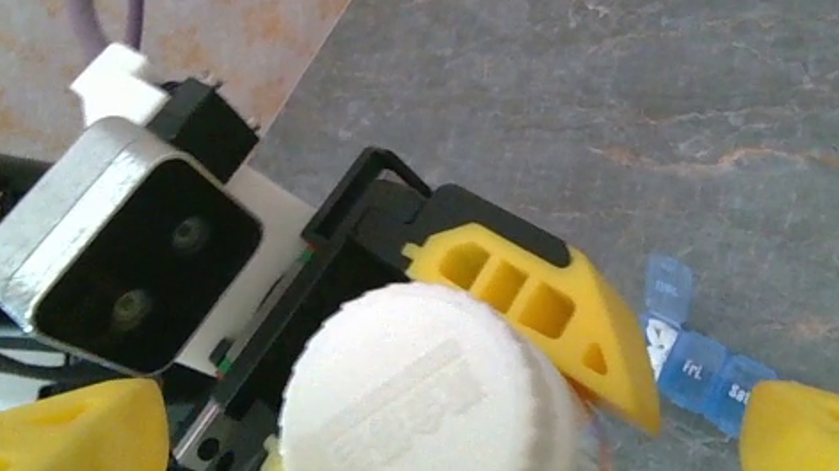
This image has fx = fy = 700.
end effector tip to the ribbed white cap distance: 1 cm
